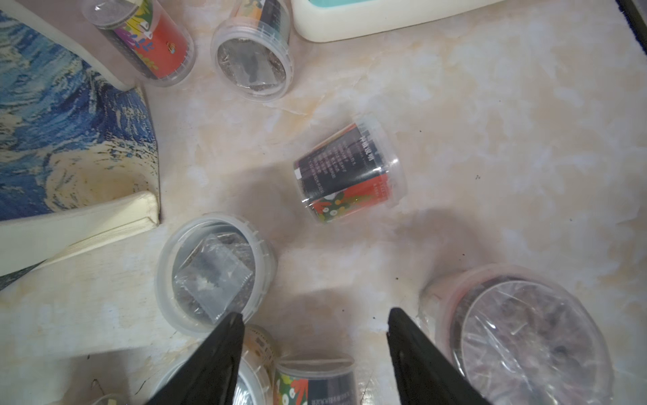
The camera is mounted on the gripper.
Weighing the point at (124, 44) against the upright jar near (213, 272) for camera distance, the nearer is the upright jar near (213, 272).
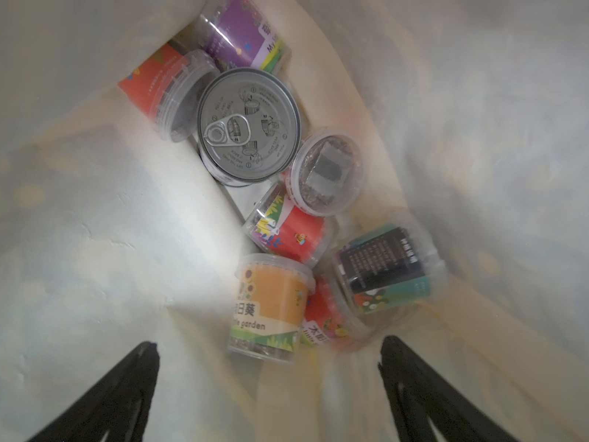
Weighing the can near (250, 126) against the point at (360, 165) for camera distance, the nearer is the can near (250, 126).
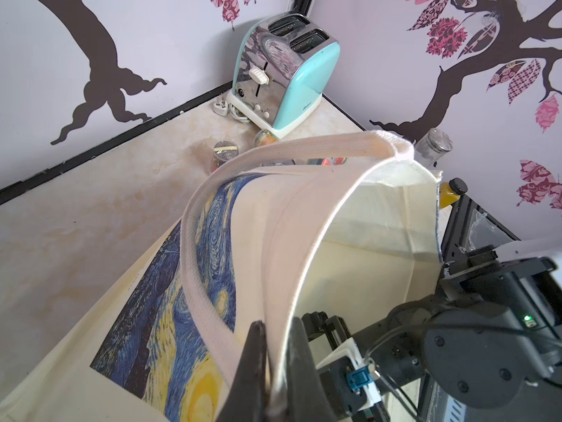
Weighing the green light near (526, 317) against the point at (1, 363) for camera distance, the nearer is the green light near (526, 317).
